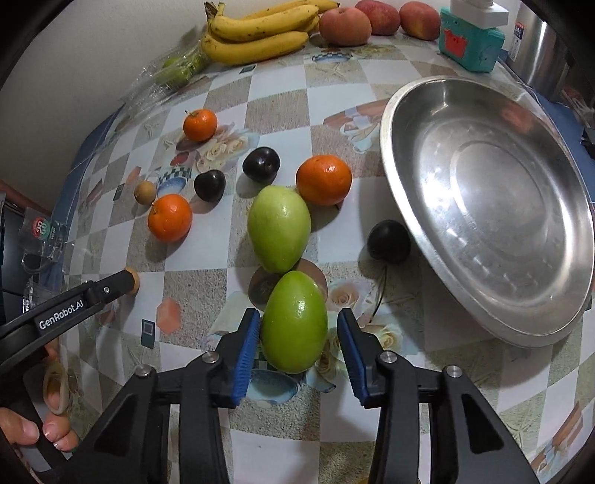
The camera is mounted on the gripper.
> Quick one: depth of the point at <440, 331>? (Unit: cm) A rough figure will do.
~12 centimeters
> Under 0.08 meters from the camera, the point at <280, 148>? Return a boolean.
False
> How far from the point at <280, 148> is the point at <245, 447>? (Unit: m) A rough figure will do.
~0.24 meters
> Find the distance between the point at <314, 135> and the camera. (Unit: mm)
~175 millimeters
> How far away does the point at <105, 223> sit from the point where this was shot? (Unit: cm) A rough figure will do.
~23 centimeters
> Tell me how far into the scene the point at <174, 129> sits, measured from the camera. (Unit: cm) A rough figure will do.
~23 centimeters
